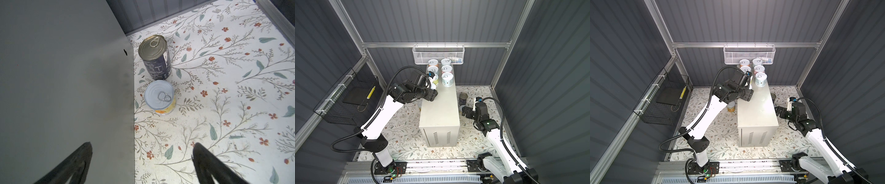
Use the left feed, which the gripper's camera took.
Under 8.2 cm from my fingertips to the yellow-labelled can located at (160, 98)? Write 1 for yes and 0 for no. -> 0
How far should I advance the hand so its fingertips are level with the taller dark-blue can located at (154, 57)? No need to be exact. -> 19 cm
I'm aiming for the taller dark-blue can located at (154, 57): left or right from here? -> right
